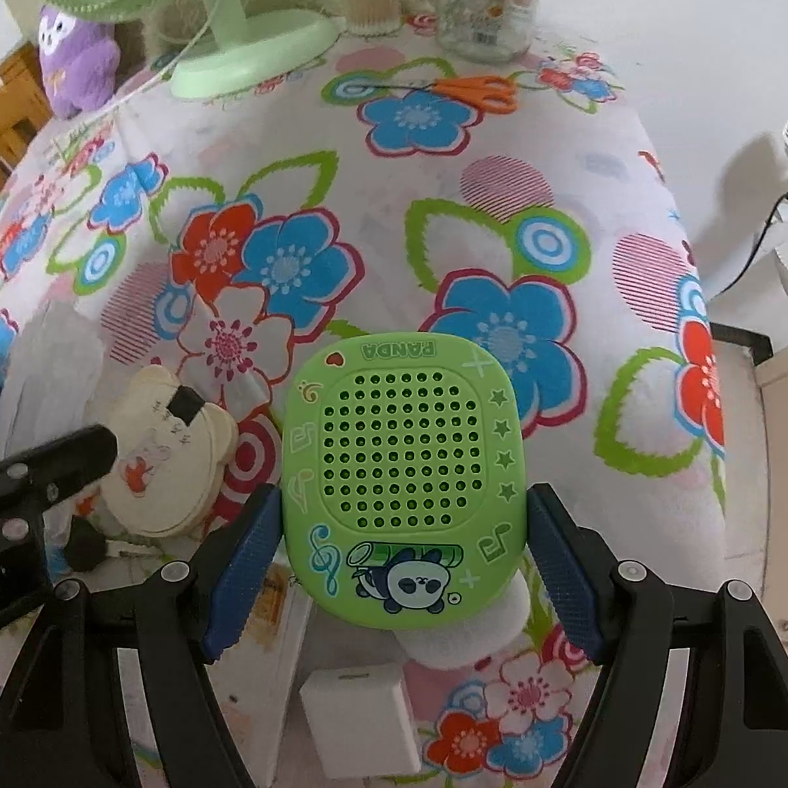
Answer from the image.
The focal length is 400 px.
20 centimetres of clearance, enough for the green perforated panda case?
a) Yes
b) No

a

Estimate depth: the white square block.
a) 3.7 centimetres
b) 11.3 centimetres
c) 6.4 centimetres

b

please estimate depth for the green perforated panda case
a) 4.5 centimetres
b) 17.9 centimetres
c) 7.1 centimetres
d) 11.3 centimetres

d

